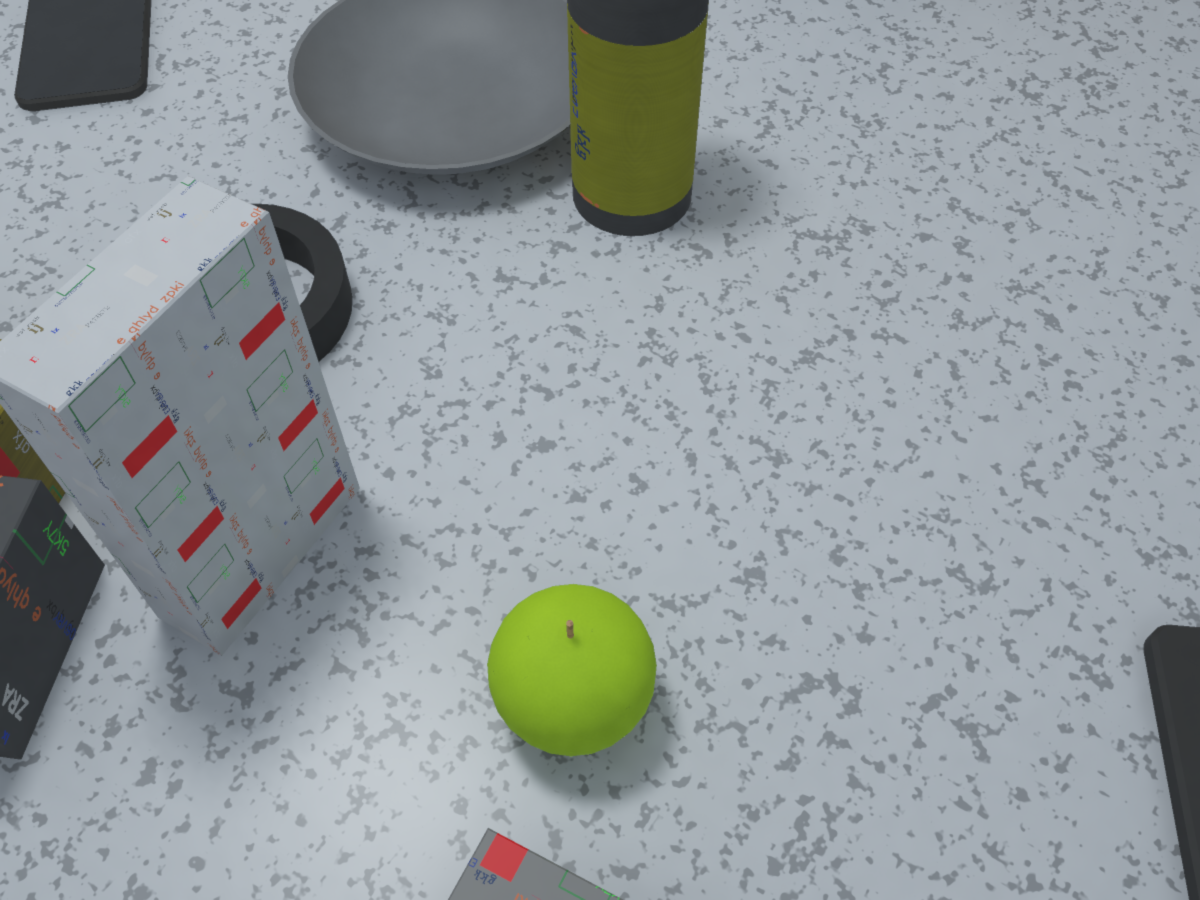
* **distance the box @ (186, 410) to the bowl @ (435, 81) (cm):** 36.0
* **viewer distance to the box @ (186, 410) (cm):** 37.9
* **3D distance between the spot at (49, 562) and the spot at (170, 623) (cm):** 5.4
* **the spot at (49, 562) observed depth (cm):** 44.8
